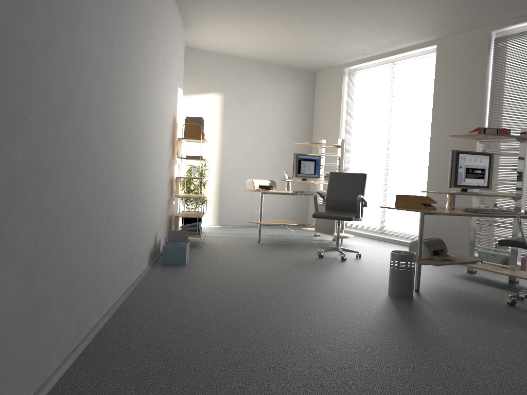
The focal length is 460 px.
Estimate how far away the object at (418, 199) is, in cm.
420.7
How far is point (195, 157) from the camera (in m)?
6.15
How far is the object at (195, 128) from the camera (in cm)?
599.0
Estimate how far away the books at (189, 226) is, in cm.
611.2
